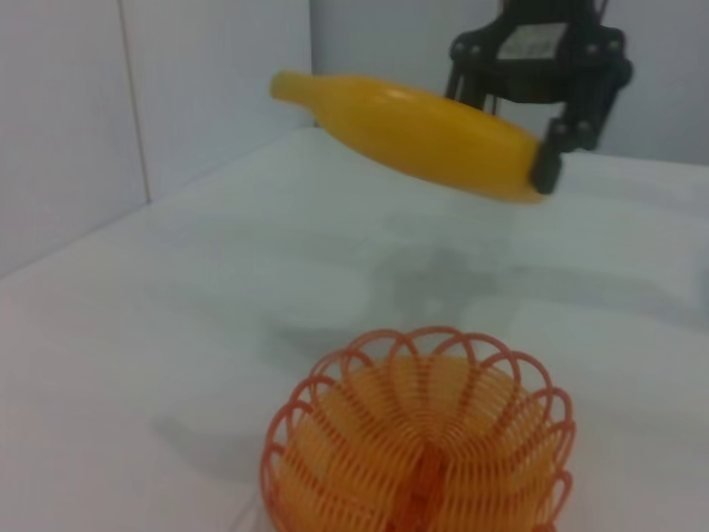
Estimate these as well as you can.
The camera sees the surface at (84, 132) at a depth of 0.61 meters.
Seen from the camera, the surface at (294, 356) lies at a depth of 0.46 meters.
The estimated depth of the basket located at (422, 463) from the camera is 0.35 meters.
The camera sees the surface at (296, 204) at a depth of 0.71 meters.
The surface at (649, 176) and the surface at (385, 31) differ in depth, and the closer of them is the surface at (649, 176).
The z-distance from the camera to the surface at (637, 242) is 0.63 meters.
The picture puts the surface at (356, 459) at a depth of 0.34 meters.
